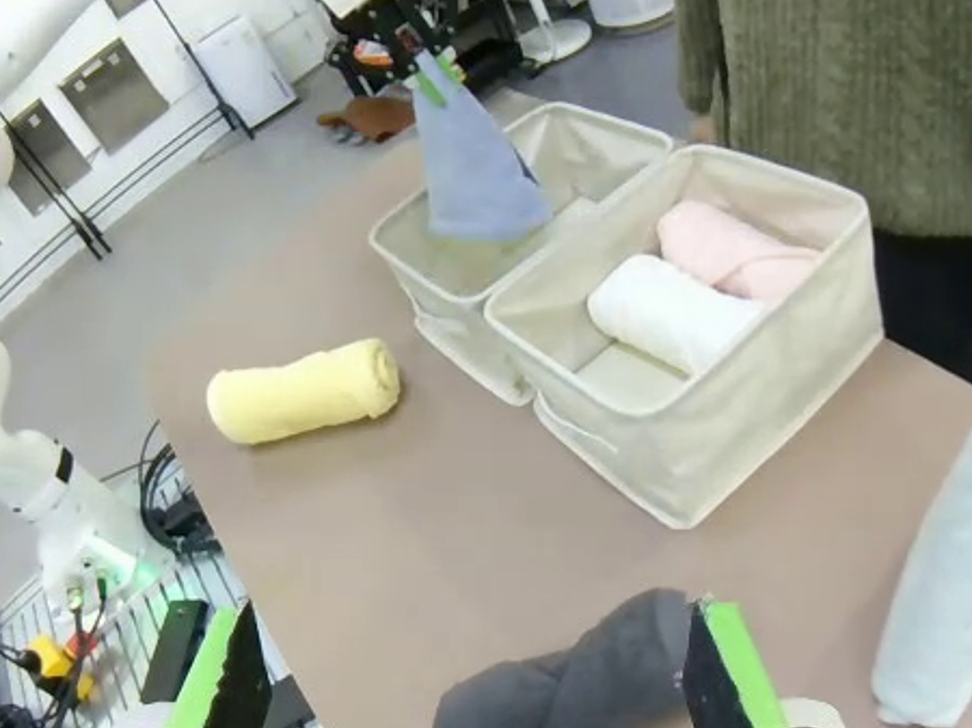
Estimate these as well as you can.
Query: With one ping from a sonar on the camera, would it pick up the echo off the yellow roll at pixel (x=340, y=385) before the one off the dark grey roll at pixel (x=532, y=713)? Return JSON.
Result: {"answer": "no"}
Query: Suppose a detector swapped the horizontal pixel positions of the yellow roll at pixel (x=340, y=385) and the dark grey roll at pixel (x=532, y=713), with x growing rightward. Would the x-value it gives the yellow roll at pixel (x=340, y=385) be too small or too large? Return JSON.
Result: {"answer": "too large"}
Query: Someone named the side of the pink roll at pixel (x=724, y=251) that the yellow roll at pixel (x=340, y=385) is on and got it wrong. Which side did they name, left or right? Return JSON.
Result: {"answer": "right"}
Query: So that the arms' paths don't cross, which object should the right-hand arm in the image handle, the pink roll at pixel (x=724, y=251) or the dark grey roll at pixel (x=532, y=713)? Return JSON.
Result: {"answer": "the pink roll"}
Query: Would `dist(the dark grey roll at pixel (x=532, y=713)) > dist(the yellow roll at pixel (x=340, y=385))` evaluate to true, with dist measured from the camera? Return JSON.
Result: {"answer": "no"}
